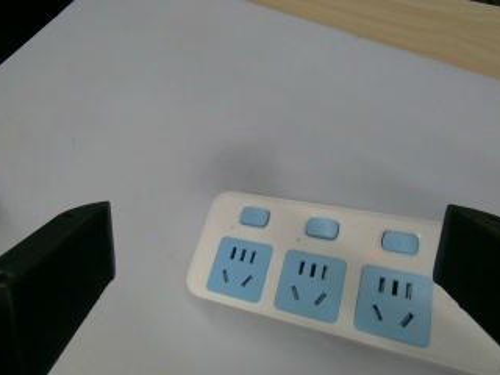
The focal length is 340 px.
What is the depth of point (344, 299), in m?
0.17
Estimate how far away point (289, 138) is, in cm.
26.6
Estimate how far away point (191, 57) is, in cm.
34.8
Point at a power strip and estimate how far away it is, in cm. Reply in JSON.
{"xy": [317, 266], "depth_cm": 18.7}
